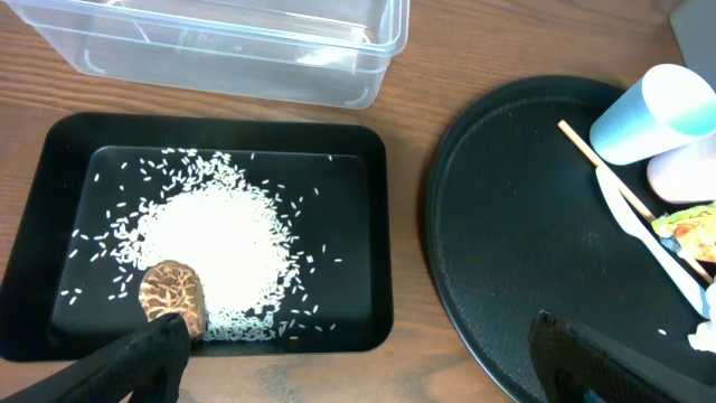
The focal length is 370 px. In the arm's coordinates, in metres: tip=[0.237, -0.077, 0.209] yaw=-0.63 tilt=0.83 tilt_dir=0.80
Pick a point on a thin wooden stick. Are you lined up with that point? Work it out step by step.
Thin wooden stick: pixel (583, 146)
Going straight down, the gripper lands at: (316, 335)
Error right in the picture ≈ 0.271 m
Error up in the picture ≈ 0.193 m
Picture right, in the arm's axes = (cos(yaw), sin(yaw)) = (cos(-0.63), sin(-0.63)) = (0.808, -0.589)
Picture up, in the arm's axes = (-sin(yaw), cos(yaw)) = (0.589, 0.808)
Move = error right * picture right + error up * picture up = 0.271 * (0.808, -0.589) + 0.193 * (0.589, 0.808) = (0.333, -0.004) m
Goal = tip + move = (0.237, -0.077) + (0.333, -0.004) = (0.570, -0.081) m
Length of the move = sqrt(0.333^2 + (-0.004)^2) = 0.333 m
Lined up (within 0.02 m)? 0.333 >= 0.02, so no
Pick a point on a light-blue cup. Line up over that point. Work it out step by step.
Light-blue cup: pixel (675, 101)
Going straight down, the gripper lands at: (316, 335)
Error right in the picture ≈ 0.329 m
Error up in the picture ≈ 0.215 m
Picture right, in the arm's axes = (cos(yaw), sin(yaw)) = (cos(-0.63), sin(-0.63)) = (0.808, -0.589)
Picture up, in the arm's axes = (-sin(yaw), cos(yaw)) = (0.589, 0.808)
Move = error right * picture right + error up * picture up = 0.329 * (0.808, -0.589) + 0.215 * (0.589, 0.808) = (0.392, -0.020) m
Goal = tip + move = (0.237, -0.077) + (0.392, -0.020) = (0.629, -0.097) m
Length of the move = sqrt(0.392^2 + (-0.020)^2) = 0.393 m
Already lined up (within 0.02 m)? 0.393 >= 0.02, so no
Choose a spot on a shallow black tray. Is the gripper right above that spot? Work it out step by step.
Shallow black tray: pixel (530, 251)
Going straight down, the gripper lands at: (316, 335)
Error right in the picture ≈ 0.197 m
Error up in the picture ≈ 0.077 m
Picture right, in the arm's axes = (cos(yaw), sin(yaw)) = (cos(-0.63), sin(-0.63)) = (0.808, -0.589)
Picture up, in the arm's axes = (-sin(yaw), cos(yaw)) = (0.589, 0.808)
Move = error right * picture right + error up * picture up = 0.197 * (0.808, -0.589) + 0.077 * (0.589, 0.808) = (0.205, -0.054) m
Goal = tip + move = (0.237, -0.077) + (0.205, -0.054) = (0.442, -0.131) m
Length of the move = sqrt(0.205^2 + (-0.054)^2) = 0.212 m
Lined up (within 0.02 m)? 0.212 >= 0.02, so no
